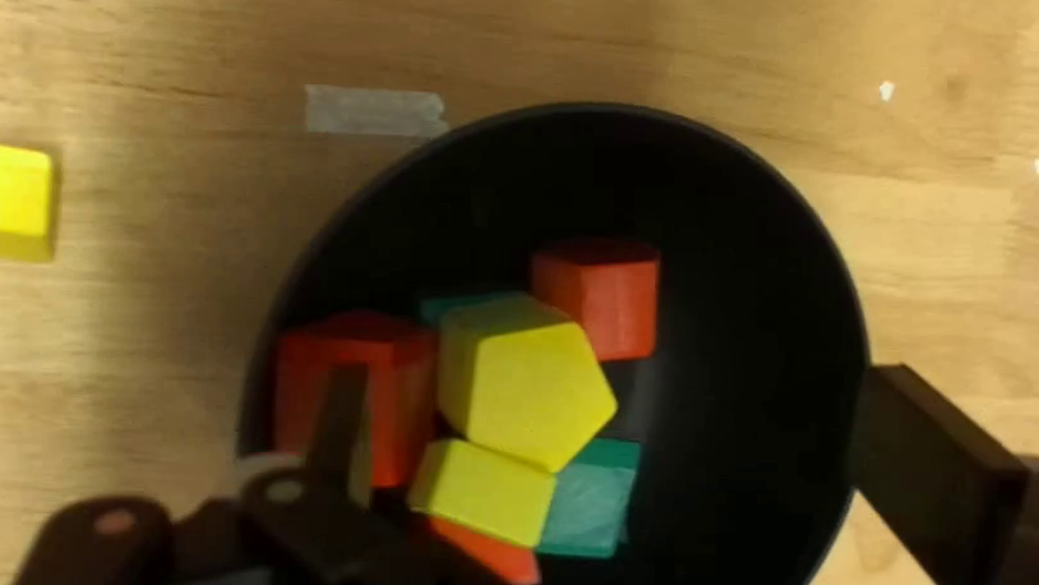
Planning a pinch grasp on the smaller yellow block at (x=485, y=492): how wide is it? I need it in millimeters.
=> Probably around 19 mm.
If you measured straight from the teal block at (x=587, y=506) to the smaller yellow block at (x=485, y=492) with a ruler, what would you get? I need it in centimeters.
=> Roughly 3.8 cm in a straight line.
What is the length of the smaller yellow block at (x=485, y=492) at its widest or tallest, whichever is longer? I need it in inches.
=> About 1.3 in.
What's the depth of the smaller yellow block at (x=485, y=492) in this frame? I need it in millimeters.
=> The camera is 221 mm from the smaller yellow block at (x=485, y=492).
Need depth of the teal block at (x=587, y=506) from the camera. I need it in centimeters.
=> That's 24.6 cm.
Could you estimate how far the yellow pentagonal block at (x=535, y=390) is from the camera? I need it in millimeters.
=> The camera is 224 mm from the yellow pentagonal block at (x=535, y=390).
